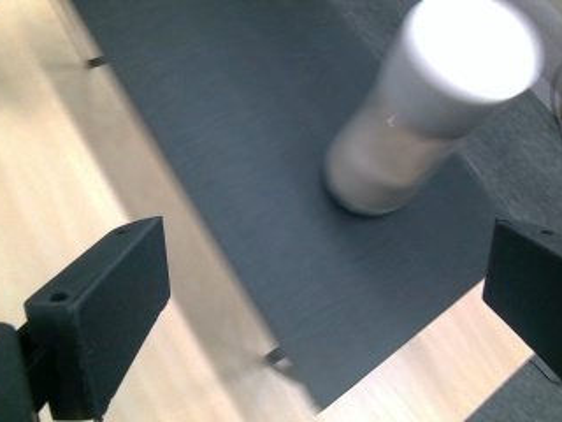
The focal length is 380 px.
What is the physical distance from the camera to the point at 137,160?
541mm

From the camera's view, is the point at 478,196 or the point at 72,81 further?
the point at 72,81

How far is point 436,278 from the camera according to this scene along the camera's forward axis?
0.273 m

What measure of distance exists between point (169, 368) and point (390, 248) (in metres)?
0.325

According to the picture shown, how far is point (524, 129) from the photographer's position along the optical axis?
62.46 inches

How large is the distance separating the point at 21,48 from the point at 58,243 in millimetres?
308

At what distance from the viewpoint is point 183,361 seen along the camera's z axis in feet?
1.522

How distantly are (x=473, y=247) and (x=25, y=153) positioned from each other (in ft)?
1.807

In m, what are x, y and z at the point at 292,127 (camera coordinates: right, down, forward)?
(0.009, -0.064, 0.294)

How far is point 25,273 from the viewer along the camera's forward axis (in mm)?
470

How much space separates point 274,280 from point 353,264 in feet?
0.186

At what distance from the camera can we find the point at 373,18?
1598 mm

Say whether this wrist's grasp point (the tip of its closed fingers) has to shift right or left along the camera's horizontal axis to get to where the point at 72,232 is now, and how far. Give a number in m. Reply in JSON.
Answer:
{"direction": "left", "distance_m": 0.278}

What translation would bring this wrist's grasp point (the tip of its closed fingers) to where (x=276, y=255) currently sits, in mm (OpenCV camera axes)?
(-15, 24, 147)

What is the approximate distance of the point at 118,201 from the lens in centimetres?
51.7

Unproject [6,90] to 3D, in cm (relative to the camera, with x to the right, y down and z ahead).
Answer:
(-38.6, -16.9, 54.4)

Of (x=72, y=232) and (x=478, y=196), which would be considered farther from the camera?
(x=72, y=232)

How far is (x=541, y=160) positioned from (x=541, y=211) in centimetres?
23.3

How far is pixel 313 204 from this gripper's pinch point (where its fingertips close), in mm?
164

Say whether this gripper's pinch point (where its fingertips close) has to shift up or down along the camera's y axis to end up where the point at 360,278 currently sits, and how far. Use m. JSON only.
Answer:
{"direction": "down", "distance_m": 0.040}

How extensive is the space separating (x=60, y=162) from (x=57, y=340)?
0.537 meters

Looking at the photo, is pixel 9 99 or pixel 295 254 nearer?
pixel 295 254

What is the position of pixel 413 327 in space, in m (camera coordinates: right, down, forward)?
(0.091, 0.080, 0.259)

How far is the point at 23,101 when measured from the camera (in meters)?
0.543

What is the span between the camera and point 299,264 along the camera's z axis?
0.259 m
